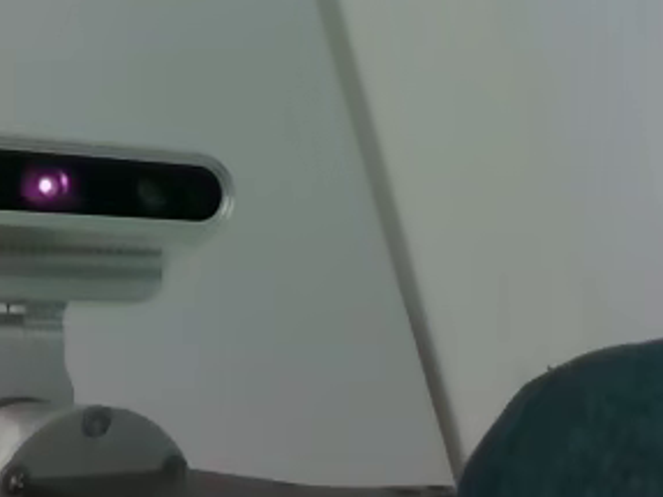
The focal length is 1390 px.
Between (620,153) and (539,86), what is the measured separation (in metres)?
0.107

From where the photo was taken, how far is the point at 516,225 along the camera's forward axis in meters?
1.144

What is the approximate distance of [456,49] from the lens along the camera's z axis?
1.142 m

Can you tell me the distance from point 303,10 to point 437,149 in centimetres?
26.4

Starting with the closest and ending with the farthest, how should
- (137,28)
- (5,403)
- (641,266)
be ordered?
(5,403) → (641,266) → (137,28)

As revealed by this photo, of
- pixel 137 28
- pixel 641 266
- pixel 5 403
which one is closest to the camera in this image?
pixel 5 403

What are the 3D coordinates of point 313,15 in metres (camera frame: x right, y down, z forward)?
(-0.019, -0.243, 1.443)

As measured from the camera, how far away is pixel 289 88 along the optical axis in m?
1.450

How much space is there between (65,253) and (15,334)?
0.026m

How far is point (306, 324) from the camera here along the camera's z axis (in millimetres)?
1481

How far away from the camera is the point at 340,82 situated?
1.455m

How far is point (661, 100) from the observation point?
2.764 feet

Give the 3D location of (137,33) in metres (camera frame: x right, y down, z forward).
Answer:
(-0.200, -0.222, 1.426)

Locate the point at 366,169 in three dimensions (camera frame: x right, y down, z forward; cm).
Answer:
(3.7, -8.3, 147.0)

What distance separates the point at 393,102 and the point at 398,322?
257mm

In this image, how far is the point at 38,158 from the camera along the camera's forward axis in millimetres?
360

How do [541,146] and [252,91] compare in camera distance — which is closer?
[541,146]

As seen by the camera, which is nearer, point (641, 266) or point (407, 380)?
point (641, 266)

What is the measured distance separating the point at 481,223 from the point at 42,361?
0.865m

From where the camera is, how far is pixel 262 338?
147.7cm

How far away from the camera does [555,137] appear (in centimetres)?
100.5

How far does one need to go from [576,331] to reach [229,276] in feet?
1.567

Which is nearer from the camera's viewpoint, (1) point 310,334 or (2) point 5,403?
(2) point 5,403
